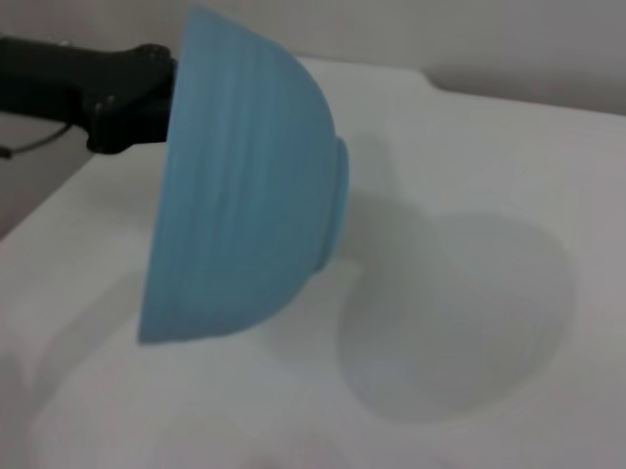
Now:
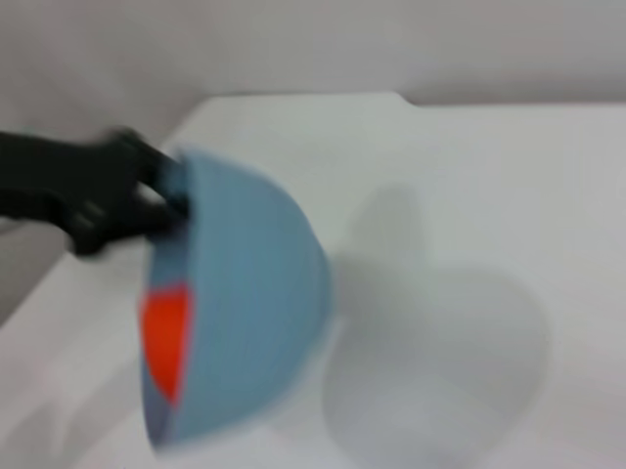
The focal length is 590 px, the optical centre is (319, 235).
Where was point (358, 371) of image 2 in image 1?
[344, 368]
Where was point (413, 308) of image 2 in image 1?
[411, 306]
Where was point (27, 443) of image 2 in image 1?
out of view
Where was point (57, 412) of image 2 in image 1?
[17, 360]
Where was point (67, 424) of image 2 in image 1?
[26, 374]
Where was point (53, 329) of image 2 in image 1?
[21, 268]
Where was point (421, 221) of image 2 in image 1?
[429, 211]
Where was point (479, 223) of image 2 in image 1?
[494, 223]
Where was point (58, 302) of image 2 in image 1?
[30, 239]
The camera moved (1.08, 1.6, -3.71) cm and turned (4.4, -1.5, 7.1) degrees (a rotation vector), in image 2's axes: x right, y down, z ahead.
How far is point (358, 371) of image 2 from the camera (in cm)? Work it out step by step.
In image 1: (344, 368)
Lens distortion: small
With the camera's turn undone = (344, 368) rotated by (-4.4, 1.5, -7.1) degrees = (380, 412)
Disparity in y = 412 - 371 = 41 px
Pixels from centre = 412 - 235 = 177 px
Depth = (focal length * move down - pixels from centre * move ahead) / disparity = (590 * 1.6 - 177 * (-3.71)) / 41 = (944 - (-656.67)) / 41 = 1600.67 / 41 = 39.0 cm
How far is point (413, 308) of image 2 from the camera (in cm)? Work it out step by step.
In image 1: (411, 306)
Lens distortion: small
With the camera's turn undone = (411, 306) rotated by (-4.4, 1.5, -7.1) degrees = (439, 340)
Disparity in y = 340 - 308 = 32 px
Pixels from centre = 340 - 235 = 105 px
Depth = (focal length * move down - pixels from centre * move ahead) / disparity = (590 * 1.6 - 105 * (-3.71)) / 32 = (944 - (-389.55)) / 32 = 1333.55 / 32 = 41.7 cm
